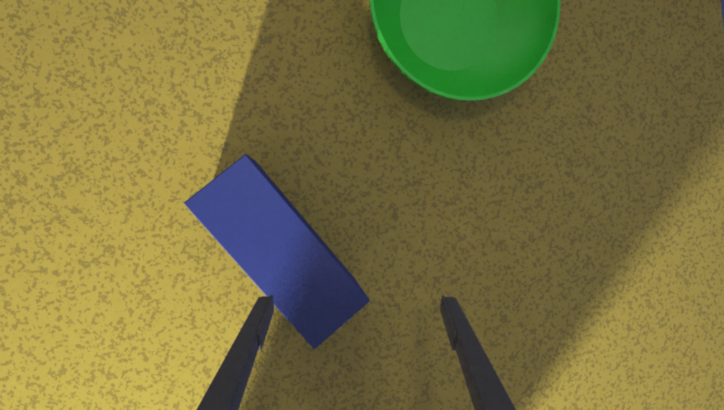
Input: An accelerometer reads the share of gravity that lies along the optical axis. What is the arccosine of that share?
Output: 10°
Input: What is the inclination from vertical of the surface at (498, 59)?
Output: 52°
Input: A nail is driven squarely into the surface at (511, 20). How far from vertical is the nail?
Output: 38°
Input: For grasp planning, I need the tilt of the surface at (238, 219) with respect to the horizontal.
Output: 0°
